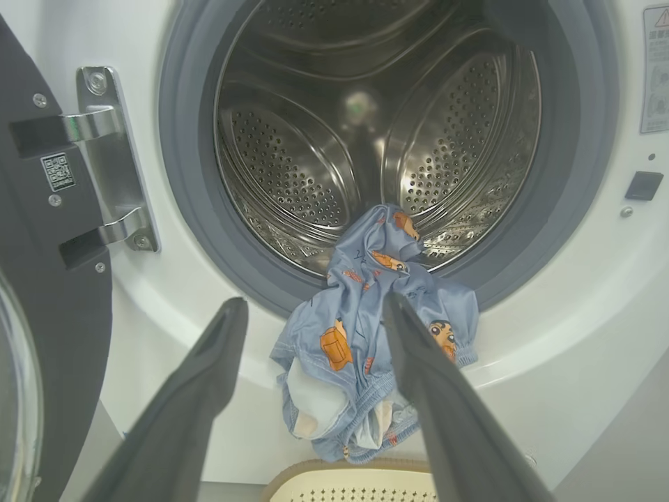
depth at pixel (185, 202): 27 centimetres
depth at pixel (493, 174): 60 centimetres
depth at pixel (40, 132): 19 centimetres
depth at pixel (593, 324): 31 centimetres
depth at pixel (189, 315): 33 centimetres
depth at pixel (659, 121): 24 centimetres
